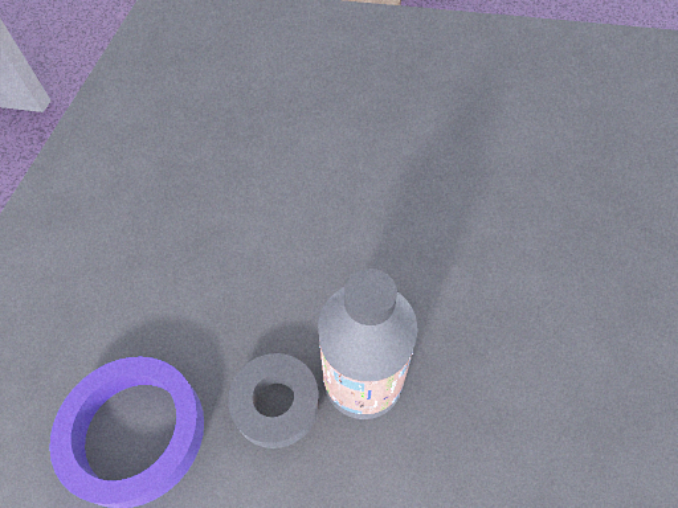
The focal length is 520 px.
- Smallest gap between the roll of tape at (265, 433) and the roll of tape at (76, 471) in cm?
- about 2.3 cm
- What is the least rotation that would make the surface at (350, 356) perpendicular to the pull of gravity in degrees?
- about 58°
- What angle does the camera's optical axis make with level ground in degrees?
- about 58°
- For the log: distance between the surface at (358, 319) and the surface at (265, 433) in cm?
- about 14.5 cm
